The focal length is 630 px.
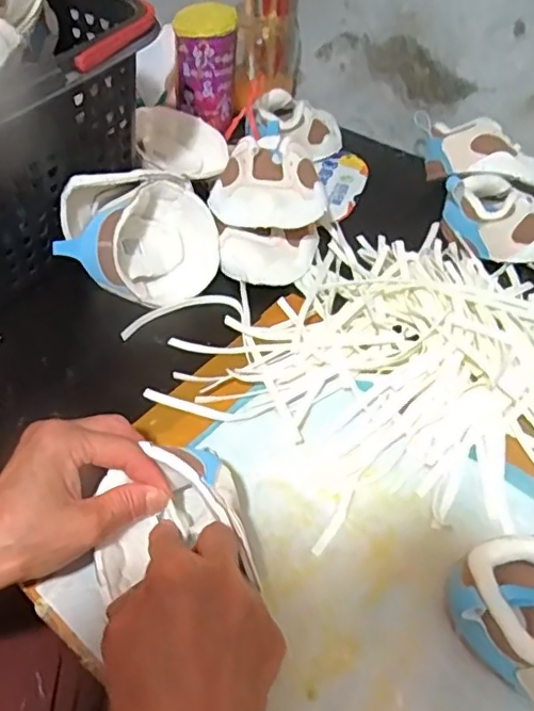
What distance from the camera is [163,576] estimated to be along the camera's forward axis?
27.7 centimetres

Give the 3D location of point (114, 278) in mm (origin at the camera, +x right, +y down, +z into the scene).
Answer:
(-125, -62, 499)

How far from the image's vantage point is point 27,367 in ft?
1.544

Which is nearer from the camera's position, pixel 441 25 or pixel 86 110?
pixel 86 110

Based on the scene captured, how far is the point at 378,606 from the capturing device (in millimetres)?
367

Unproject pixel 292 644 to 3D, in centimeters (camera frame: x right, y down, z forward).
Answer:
(1.2, 15.8, 34.6)

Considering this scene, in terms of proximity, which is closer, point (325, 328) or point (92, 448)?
point (92, 448)

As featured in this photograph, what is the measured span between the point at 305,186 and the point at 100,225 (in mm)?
179

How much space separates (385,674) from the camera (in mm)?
342

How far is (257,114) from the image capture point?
674mm

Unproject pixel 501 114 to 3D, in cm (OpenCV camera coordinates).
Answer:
(23.2, -24.3, 68.4)

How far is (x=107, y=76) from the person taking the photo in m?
0.507

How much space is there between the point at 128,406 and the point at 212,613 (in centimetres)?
21.0

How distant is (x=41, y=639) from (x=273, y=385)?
11.06 inches

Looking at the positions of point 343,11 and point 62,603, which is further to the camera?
point 343,11

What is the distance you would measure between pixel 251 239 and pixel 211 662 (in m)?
0.377

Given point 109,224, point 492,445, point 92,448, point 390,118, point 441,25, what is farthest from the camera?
point 390,118

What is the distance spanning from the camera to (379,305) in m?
0.523

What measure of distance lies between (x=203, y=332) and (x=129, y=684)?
299mm

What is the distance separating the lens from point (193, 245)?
1.827 ft

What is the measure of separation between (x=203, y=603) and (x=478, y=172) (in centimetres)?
49.2

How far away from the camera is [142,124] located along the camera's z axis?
2.146 feet

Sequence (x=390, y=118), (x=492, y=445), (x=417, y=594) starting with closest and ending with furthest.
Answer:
(x=417, y=594)
(x=492, y=445)
(x=390, y=118)
